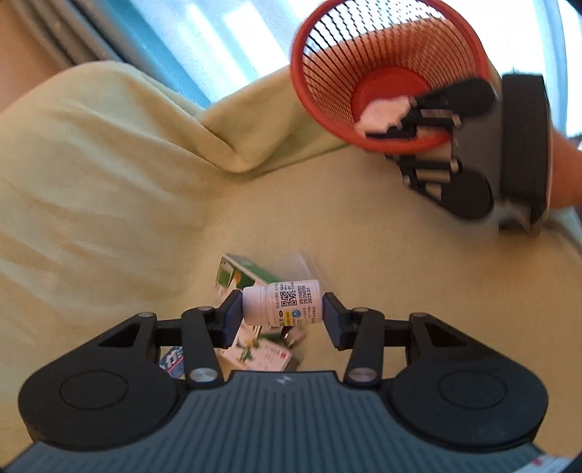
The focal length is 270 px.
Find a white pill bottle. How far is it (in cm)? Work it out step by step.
Position in the image: (282, 304)
Opposite edges: (281, 282), (284, 326)
Size in pixels = sqrt((284 - 281)**2 + (326 - 282)**2) = 44 px
Actual size ~ 2.3 cm
Depth = focal length * actual size / size in pixels = 270 * 2.3 / 44 = 14.1 cm
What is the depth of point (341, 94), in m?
0.377
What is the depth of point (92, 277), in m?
0.275
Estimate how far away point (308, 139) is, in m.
0.473
